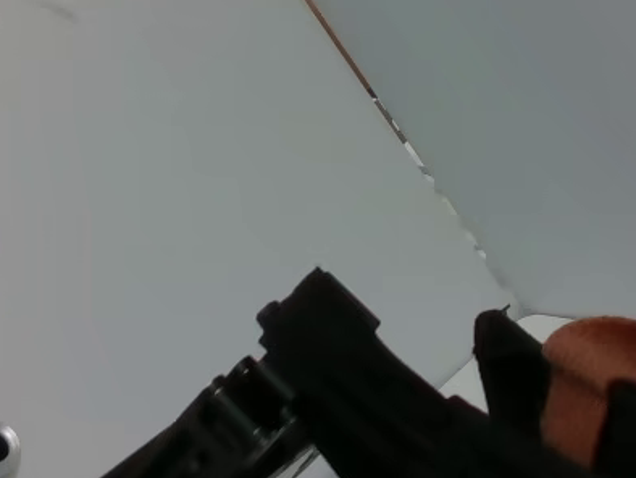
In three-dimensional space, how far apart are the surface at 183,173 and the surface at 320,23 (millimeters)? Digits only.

160

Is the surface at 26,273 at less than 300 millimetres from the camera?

No

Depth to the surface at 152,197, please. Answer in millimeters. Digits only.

738

